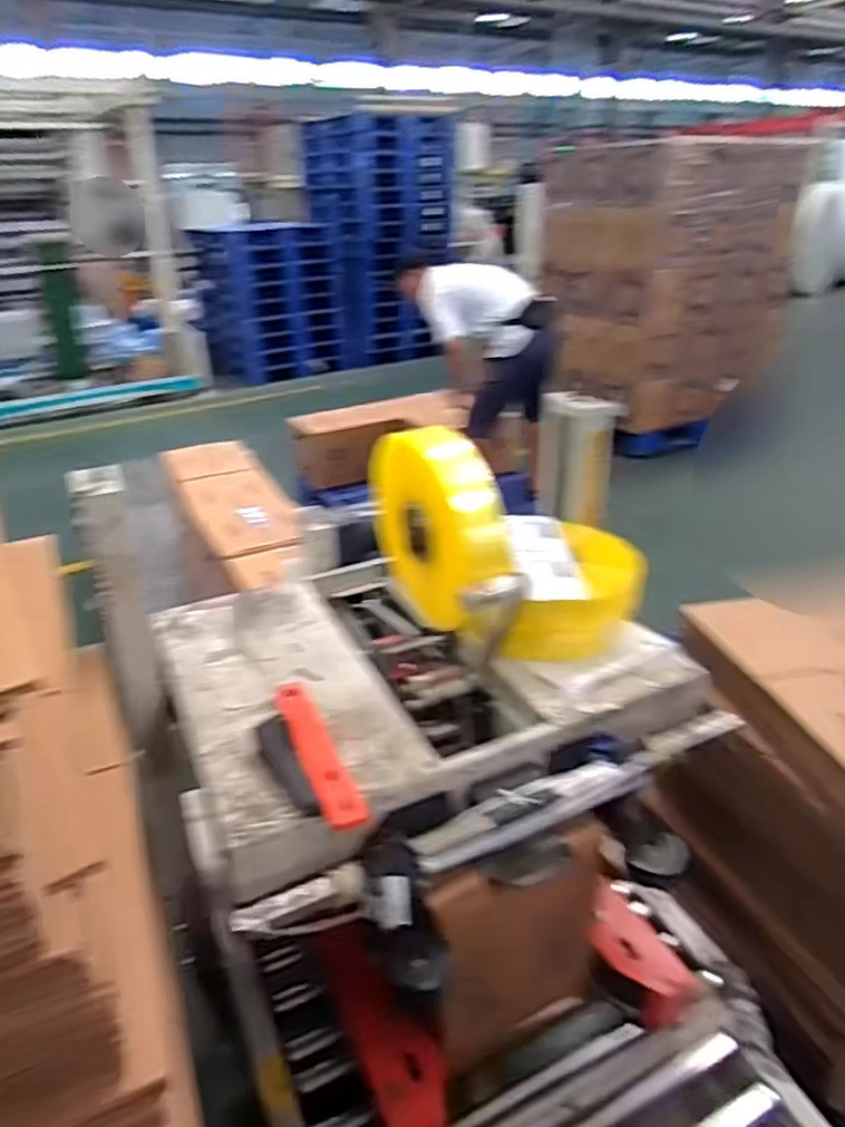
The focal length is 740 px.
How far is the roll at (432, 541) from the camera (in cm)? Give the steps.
Edges: (427, 425), (457, 631)
True size across the line of sight ≈ 26.9 cm
Size in the image = √((457 - 427)² + (631 - 425)²) = 208 px
Depth = focal length · true size / size in the image = 740 · 26.9 / 208 = 95.7 cm
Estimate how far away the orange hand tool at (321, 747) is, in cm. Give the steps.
Edges: (278, 687), (352, 829)
True size across the line of sight ≈ 19.8 cm
Size in the image = √((352 - 278)² + (829 - 687)²) = 160 px
Depth = focal length · true size / size in the image = 740 · 19.8 / 160 = 91.6 cm
